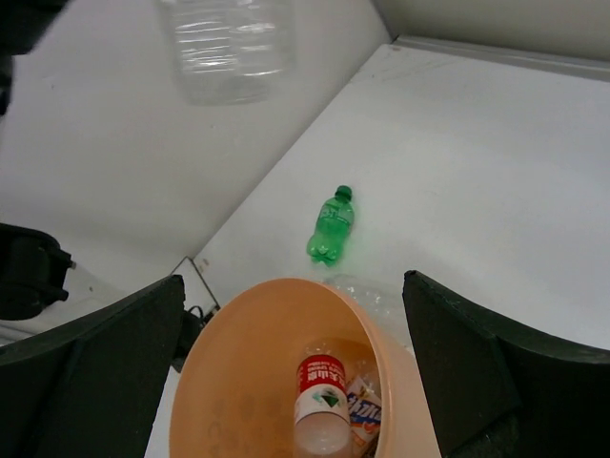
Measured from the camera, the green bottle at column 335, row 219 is 65 cm away.
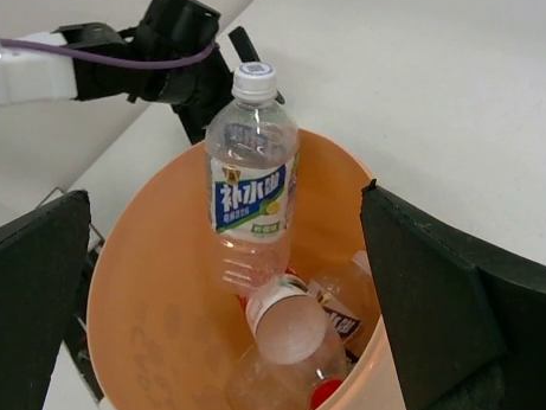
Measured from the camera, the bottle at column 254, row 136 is 33 cm away.
